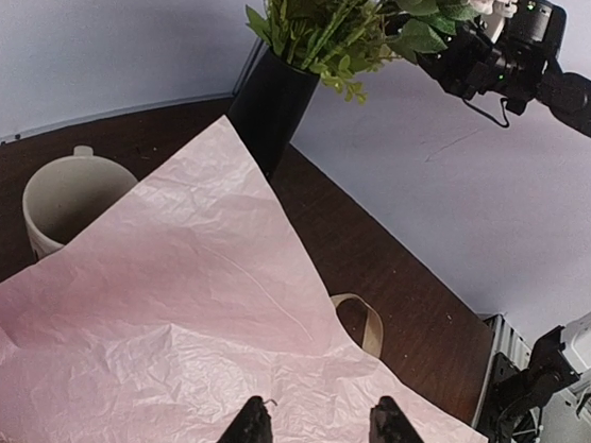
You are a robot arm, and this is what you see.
What distance separates the surface at column 21, row 104 from the camera?
Answer:
38.0 centimetres.
Figure out whether the surface at column 213, row 354 or the surface at column 403, row 351 is nearer the camera.
Answer:
The surface at column 213, row 354.
Could you check if the surface at column 527, row 235 is closer to the camera than 20 centimetres?
Answer:
No.
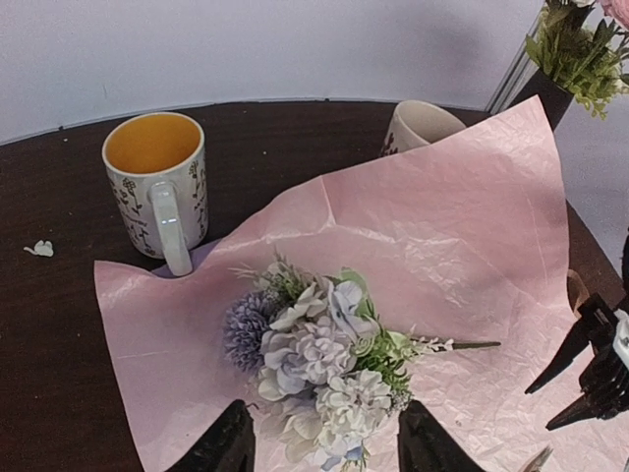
What distance separates the surface at column 128, row 299 from the camera?
Answer:
27.1 centimetres.
Figure out whether the surface at column 331, row 29 or the surface at column 429, row 369 is nearer the camera.
Answer:
The surface at column 429, row 369.
Could you check if the surface at column 144, row 333 is closer to the camera than 47 centimetres?
Answer:
Yes.
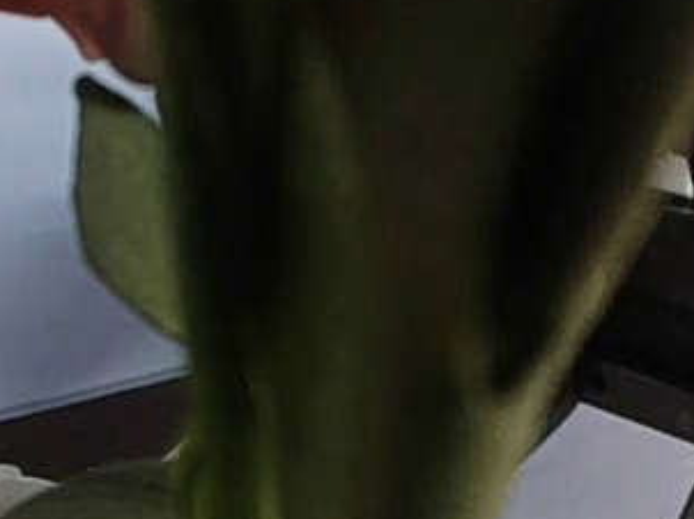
What distance separates the surface at column 63, row 235 from the camera?
Answer:
69.3 centimetres.
Figure out whether the surface at column 33, row 118 or the surface at column 17, row 494 is nearer the camera.
Answer:
The surface at column 17, row 494.
Could you check if the surface at column 646, row 256 is closer to the camera than 40 centimetres?
Answer:
Yes.
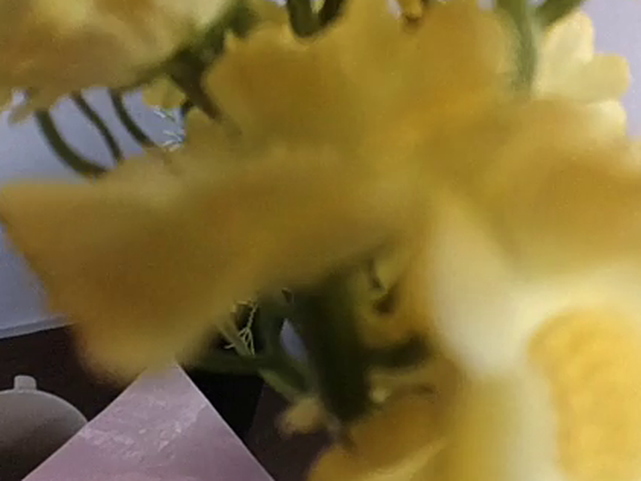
What distance separates the surface at column 494, row 215 from the camera?
Answer:
4.9 centimetres.
Figure out whether the surface at column 101, row 146 or the surface at column 258, row 474 is nearer the camera.
Answer:
The surface at column 258, row 474.
Could you check if the surface at column 31, row 344 is closer to the camera than 39 centimetres?
Answer:
No.
